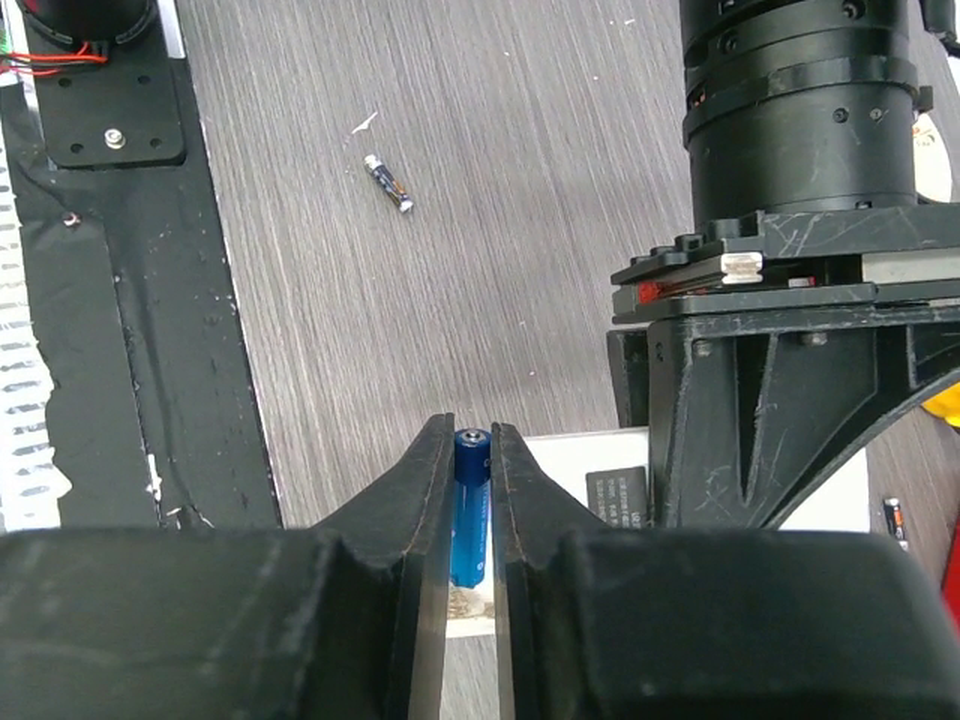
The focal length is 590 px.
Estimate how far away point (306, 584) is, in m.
0.036
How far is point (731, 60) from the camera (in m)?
0.153
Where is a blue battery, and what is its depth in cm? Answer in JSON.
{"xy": [471, 443], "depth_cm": 13.7}
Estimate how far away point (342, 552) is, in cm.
4.1
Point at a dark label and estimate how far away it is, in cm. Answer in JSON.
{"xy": [615, 491], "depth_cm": 16.4}
